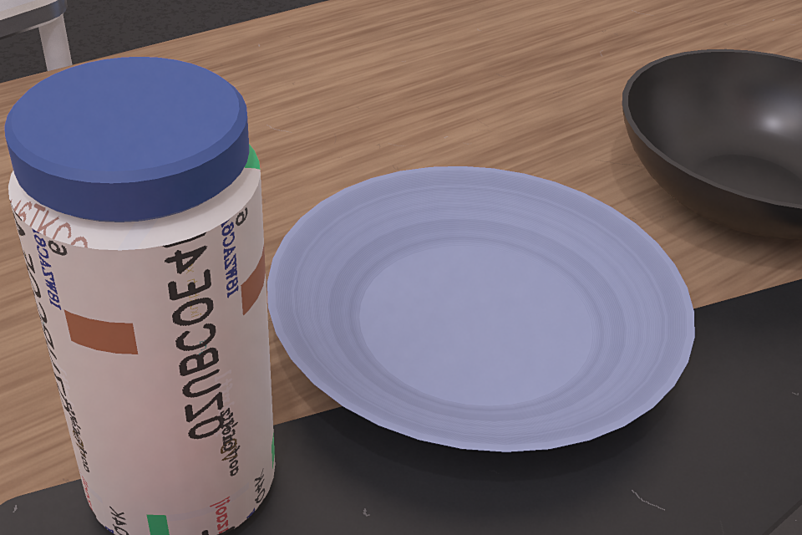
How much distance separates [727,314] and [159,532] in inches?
10.23

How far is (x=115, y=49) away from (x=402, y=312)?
1662mm

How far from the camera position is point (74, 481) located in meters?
0.341

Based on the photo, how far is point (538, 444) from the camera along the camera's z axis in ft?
1.099

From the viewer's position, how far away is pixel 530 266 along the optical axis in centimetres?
44.0

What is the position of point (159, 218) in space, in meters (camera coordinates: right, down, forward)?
(-0.060, -0.012, 0.238)

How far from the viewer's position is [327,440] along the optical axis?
0.361 m

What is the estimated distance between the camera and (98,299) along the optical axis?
246 millimetres

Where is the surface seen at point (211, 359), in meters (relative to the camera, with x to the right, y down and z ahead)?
(-0.053, 0.026, 0.269)

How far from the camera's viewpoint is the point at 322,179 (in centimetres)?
49.2

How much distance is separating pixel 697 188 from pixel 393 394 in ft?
0.576

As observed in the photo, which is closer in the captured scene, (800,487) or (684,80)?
(800,487)

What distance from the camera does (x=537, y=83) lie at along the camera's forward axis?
0.582 meters

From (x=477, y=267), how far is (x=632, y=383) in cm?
9.8

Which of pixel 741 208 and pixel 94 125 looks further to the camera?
pixel 741 208

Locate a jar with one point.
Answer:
(150, 287)

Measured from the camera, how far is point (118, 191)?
0.227 metres
